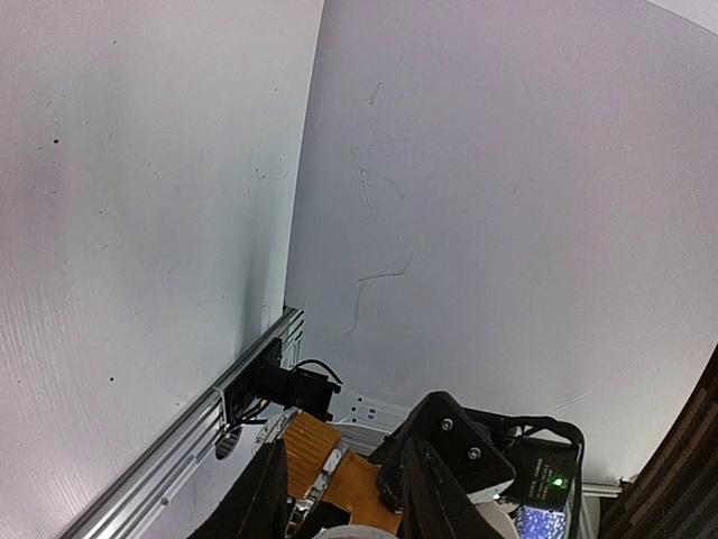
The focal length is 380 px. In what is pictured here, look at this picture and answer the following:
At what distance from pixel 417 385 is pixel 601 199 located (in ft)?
1.704

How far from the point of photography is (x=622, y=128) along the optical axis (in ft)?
1.734

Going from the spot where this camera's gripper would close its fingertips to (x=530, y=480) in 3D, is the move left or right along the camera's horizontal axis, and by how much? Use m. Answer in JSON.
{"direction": "right", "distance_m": 0.123}

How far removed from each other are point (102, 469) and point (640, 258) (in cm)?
87.6

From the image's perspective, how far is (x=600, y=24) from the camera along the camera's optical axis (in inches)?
19.13

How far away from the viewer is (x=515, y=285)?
0.659 meters

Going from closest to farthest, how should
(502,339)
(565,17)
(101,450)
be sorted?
(101,450) < (565,17) < (502,339)

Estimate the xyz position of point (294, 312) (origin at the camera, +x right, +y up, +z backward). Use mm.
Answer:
(-113, -102, -771)

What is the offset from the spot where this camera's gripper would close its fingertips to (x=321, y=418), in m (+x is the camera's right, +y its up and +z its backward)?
(-0.044, -0.188, -0.463)

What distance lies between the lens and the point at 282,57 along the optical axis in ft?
1.613

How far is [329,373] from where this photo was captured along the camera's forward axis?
0.807m

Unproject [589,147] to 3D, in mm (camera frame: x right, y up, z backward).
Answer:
(417, 200, -556)

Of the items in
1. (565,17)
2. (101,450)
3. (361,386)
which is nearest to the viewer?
(101,450)

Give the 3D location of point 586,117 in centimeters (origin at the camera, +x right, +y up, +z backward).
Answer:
(40.9, 25.2, -54.3)

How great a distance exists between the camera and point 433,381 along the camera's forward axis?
2.482ft

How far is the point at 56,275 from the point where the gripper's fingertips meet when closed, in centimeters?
26.2

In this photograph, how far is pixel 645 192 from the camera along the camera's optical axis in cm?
54.3

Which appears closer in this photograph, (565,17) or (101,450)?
(101,450)

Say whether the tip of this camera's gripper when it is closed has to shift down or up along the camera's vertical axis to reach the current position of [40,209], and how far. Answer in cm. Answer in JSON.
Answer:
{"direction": "up", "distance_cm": 8.9}

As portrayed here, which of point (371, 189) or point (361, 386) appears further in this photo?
point (361, 386)

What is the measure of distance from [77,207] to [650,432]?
3.646ft

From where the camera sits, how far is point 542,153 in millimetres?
582

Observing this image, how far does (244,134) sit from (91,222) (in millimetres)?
250

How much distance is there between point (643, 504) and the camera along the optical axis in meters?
1.576

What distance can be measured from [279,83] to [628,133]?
597 mm

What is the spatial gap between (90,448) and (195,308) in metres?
0.212

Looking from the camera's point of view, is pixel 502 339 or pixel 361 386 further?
pixel 361 386
